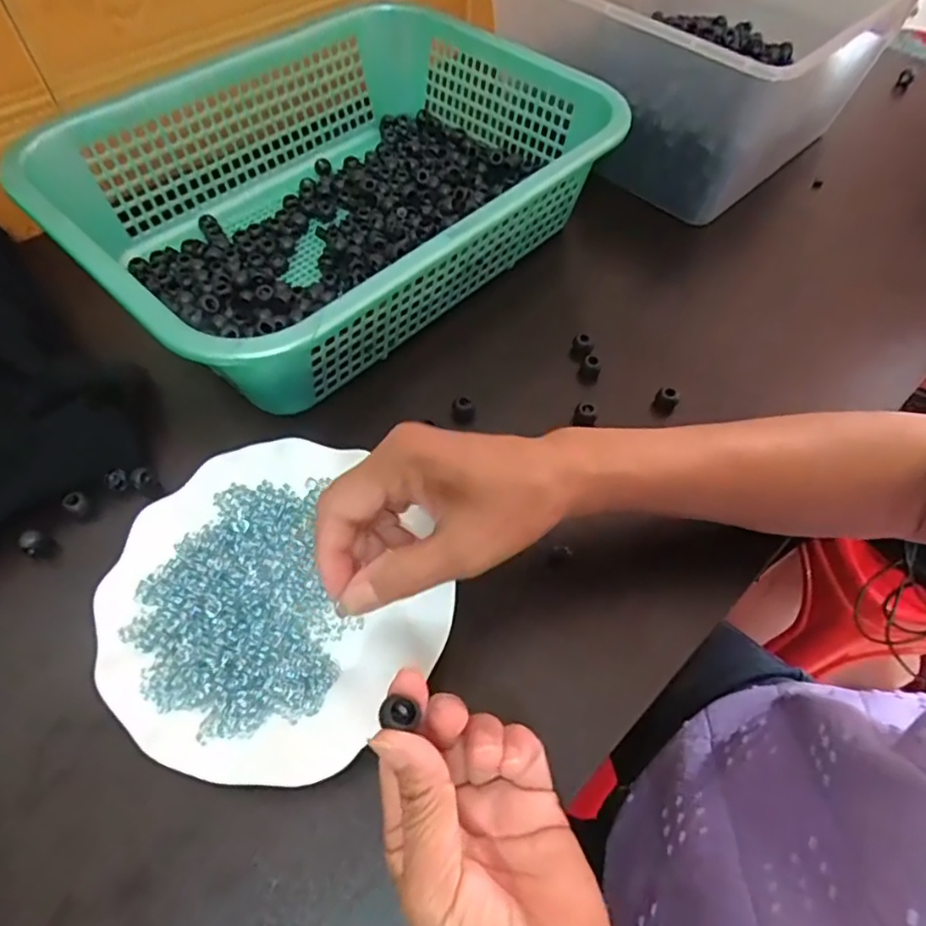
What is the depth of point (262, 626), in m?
0.317
